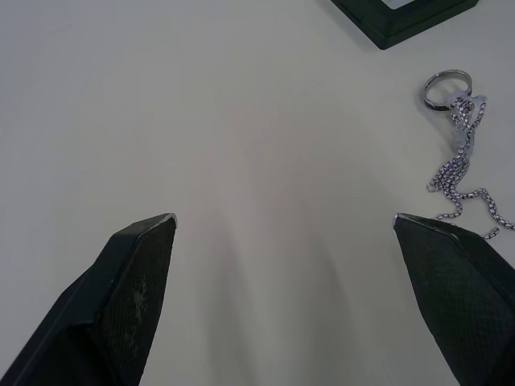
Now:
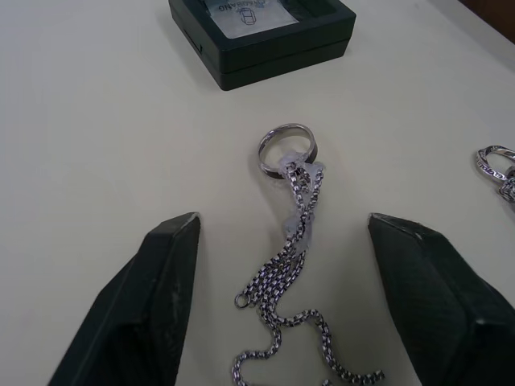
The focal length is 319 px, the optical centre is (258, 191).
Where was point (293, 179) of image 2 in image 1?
[461, 109]
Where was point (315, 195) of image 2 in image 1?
[480, 117]
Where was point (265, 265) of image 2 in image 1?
[444, 167]
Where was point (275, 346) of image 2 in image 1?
[459, 211]
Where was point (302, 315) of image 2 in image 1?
[475, 197]
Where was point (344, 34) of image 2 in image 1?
out of view
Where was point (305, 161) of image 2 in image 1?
[467, 95]
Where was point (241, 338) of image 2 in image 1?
[433, 212]
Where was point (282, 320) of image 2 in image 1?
[462, 200]
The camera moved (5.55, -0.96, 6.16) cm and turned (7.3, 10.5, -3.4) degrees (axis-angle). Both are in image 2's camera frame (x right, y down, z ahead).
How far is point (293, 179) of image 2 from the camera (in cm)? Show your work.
In image 1: (461, 109)
Lens distortion: small
Without the rotation = (461, 109) rotated by (-7.3, -10.5, 3.4) degrees = (386, 166)
Shift in x = 386 - 293 = 93 px
Pixels from centre = 386 - 258 = 128 px
Depth = (focal length * move right - pixels from centre * move ahead) / shift = (319 * 5.55 - 128 * 6.16) / 93 = (1770.45 - 788.48) / 93 = 981.97 / 93 = 10.6 cm
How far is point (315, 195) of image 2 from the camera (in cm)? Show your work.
In image 1: (480, 117)
Lens distortion: small
Without the rotation = (480, 117) rotated by (-7.3, -10.5, 3.4) degrees = (402, 174)
Shift in x = 402 - 315 = 87 px
Pixels from centre = 402 - 258 = 144 px
Depth = (focal length * move right - pixels from centre * move ahead) / shift = (319 * 5.55 - 144 * 6.16) / 87 = (1770.45 - 887.04) / 87 = 883.41 / 87 = 10.2 cm
